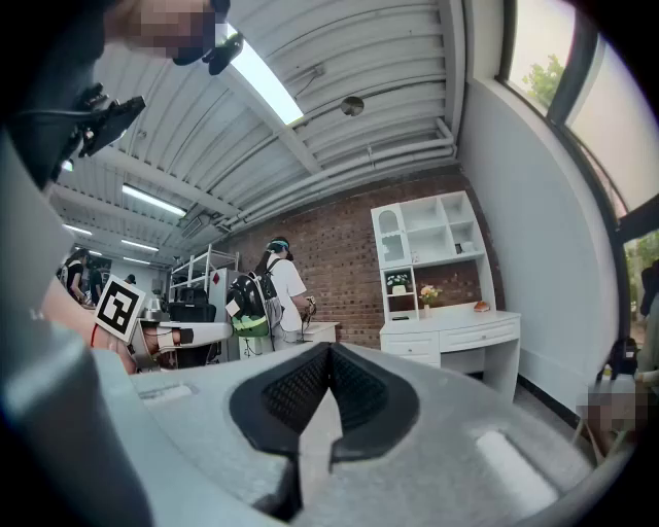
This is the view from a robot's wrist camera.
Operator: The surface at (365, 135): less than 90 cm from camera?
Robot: Nope
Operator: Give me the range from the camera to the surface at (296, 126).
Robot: 146 cm
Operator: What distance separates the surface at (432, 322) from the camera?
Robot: 105 cm
